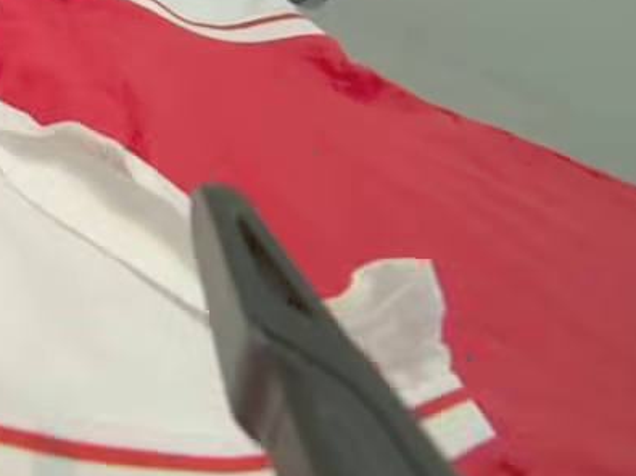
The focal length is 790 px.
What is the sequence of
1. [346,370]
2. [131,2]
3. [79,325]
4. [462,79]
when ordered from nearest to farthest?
[346,370] → [79,325] → [131,2] → [462,79]

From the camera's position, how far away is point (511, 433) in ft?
0.82

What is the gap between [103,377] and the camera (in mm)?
167

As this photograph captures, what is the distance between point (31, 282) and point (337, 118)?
0.17 meters

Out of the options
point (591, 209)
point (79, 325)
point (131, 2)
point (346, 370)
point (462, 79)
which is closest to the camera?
point (346, 370)

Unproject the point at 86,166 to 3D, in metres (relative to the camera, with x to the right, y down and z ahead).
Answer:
(-0.057, -0.017, 0.198)

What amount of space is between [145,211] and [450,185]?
0.16 meters

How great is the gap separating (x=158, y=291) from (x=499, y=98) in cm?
31.1

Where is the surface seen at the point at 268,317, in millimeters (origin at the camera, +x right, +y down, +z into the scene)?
(-5, 8, 87)

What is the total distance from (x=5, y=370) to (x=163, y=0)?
20.1 cm

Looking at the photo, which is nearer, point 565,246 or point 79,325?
point 79,325

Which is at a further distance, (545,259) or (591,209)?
(591,209)

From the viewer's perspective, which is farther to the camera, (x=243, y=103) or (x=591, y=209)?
(x=591, y=209)

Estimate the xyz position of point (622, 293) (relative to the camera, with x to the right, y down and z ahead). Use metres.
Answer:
(0.108, 0.018, 0.352)

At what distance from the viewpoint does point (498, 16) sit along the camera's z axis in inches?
31.00

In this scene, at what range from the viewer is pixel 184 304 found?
0.633 feet

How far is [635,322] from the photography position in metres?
0.34

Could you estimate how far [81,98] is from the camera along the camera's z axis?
0.742ft

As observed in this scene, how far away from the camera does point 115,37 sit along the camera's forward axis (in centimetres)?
26.3

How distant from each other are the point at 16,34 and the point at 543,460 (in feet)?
0.62

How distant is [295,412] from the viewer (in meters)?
0.08

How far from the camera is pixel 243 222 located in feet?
0.32
